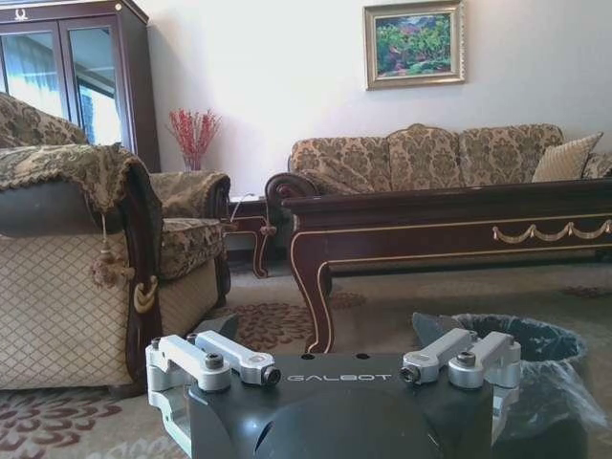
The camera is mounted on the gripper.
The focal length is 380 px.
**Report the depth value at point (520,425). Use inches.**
approx. 21.3 inches

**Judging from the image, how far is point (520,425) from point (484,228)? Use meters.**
approx. 0.689 meters

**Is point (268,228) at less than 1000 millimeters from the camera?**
nope

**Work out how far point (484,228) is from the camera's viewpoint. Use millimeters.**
approx. 1124 millimeters

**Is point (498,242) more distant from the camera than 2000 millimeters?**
nope

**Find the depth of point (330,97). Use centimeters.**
approx. 314.4 centimeters

